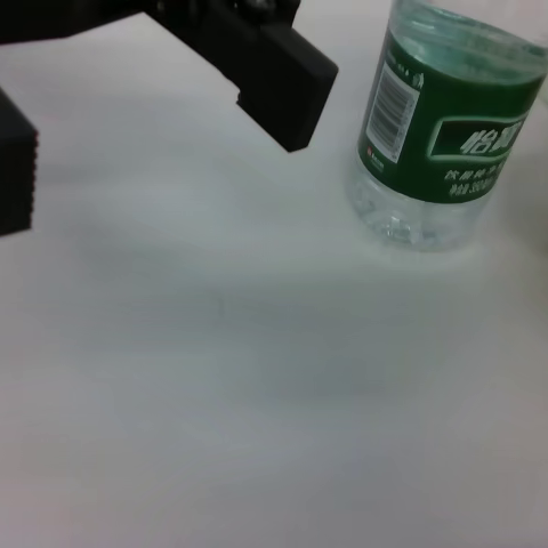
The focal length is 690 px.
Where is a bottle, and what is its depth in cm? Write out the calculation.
Location: (465, 67)
Edge pixels: (371, 92), (519, 130)
Apparent size = sqrt((519 - 371)^2 + (130 - 92)^2) = 153 px
Actual size ≈ 5.6 cm
Distance from the camera = focal length * actual size / apparent size = 690 * 5.6 / 153 = 25.3 cm
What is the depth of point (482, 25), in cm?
22.2
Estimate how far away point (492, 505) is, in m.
0.22
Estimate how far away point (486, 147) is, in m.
0.25
